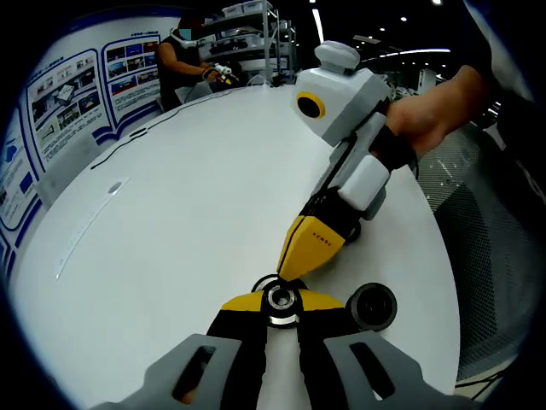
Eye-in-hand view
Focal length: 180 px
Query: Give me the depth of the point at 318,137. Report lengths in cm. Answer in a sentence.
Result: I'd estimate 36.1 cm.
Query: Give me the depth of the wheel @ 281,297. Report lengths in cm. Answer in a sentence.
Result: I'd estimate 13.2 cm.
Query: Give me the depth of the point at 155,100. Report lengths in cm. Answer in a sentence.
Result: I'd estimate 162.6 cm.
Query: Give me the depth of the point at 212,289. Report lengths in cm. Answer in a sentence.
Result: I'd estimate 14.3 cm.
Query: Give me the depth of the point at 290,361. Report lengths in cm. Answer in a sentence.
Result: I'd estimate 9.8 cm.
